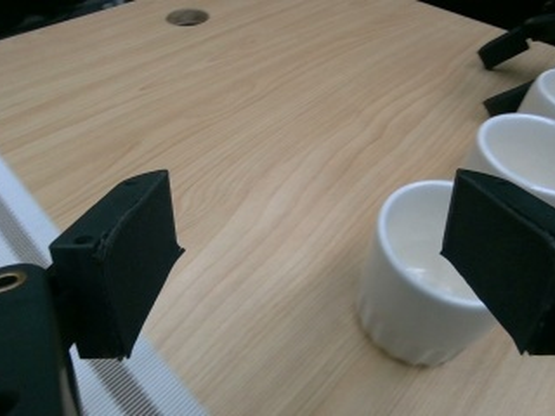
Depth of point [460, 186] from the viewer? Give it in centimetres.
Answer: 9.8
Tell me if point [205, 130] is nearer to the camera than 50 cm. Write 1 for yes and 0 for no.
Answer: 1
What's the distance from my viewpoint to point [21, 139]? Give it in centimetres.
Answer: 29.4
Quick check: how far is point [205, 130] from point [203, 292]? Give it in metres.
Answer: 0.144
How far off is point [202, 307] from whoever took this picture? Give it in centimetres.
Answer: 20.2
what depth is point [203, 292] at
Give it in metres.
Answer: 0.208
